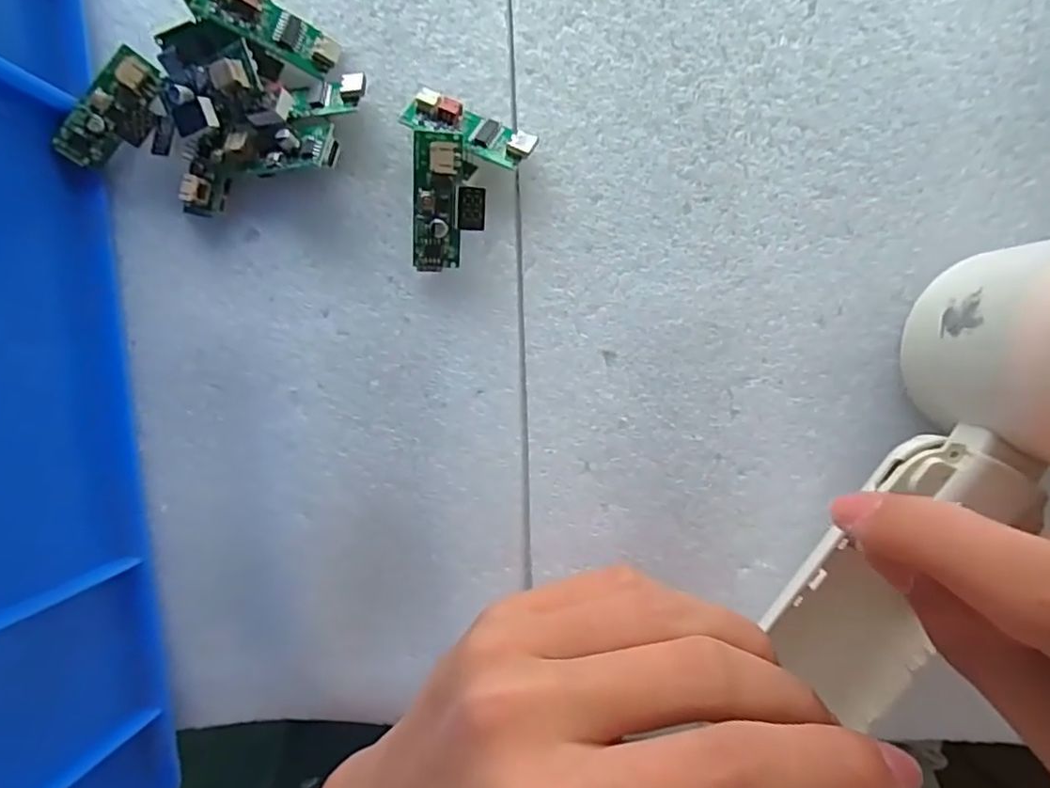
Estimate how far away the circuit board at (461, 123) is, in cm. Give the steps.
Edges: (408, 104), (529, 155)
Real size ~ 3.9 cm
Apparent size = sqrt((529 - 408)**2 + (155 - 104)**2) = 131 px
Focal length ~ 610 px
Depth = focal length * real size / apparent size = 610 * 3.9 / 131 = 18.2 cm
